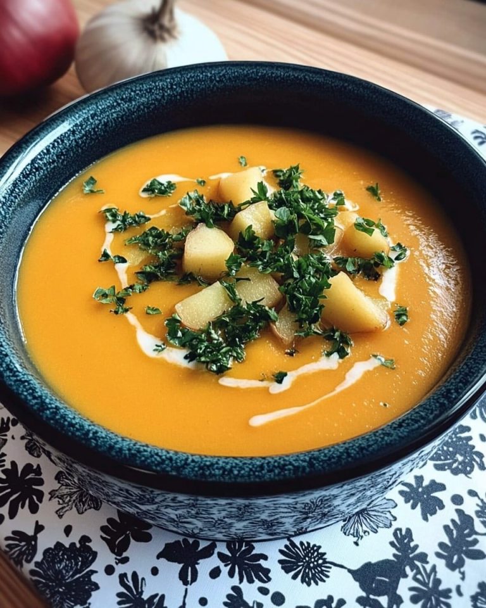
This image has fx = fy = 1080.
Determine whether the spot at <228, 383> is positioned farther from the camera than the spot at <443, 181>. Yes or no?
No.

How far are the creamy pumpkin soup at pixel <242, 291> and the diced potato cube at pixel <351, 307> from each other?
0.038 m.

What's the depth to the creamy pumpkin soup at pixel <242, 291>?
0.367 m.

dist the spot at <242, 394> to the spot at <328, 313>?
0.042 m.

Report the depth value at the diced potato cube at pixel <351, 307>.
0.357 m.

